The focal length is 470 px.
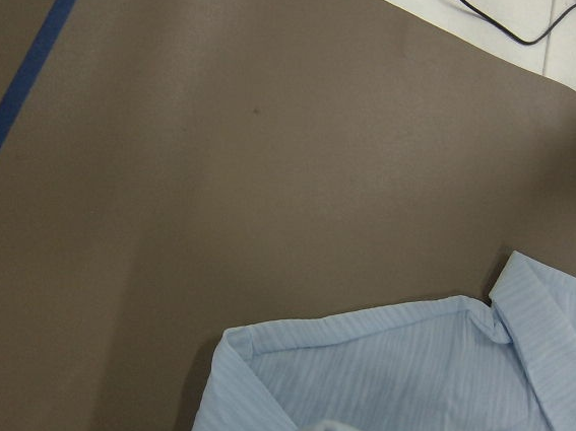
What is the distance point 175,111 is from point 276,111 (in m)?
0.06

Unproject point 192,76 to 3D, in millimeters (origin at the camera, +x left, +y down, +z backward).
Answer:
(55, -80, -272)

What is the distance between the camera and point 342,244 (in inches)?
11.00

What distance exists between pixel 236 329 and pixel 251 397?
1.39 inches

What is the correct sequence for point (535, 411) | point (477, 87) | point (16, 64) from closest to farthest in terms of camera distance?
point (16, 64) → point (535, 411) → point (477, 87)

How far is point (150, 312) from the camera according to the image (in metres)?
0.24

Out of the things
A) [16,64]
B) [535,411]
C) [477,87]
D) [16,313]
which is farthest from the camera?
[477,87]

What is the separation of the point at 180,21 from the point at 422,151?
0.17m

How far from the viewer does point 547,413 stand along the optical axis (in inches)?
11.62

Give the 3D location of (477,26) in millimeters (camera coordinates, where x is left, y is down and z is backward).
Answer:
(-196, -195, -486)

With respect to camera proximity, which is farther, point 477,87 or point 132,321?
point 477,87

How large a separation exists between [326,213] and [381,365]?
9.2cm

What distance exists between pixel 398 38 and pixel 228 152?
0.15m

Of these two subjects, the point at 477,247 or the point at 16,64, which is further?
the point at 477,247

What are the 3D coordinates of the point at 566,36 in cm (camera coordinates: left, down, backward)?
(-30.9, -20.0, -52.2)

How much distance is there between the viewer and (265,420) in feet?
0.81

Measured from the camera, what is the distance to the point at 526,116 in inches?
13.47

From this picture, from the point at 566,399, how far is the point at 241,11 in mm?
319

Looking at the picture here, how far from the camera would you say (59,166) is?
24.1 cm

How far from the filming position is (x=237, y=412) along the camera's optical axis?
0.24m

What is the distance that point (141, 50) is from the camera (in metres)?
0.27

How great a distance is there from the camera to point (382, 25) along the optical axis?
32.0 centimetres

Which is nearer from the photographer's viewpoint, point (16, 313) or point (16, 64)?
point (16, 313)
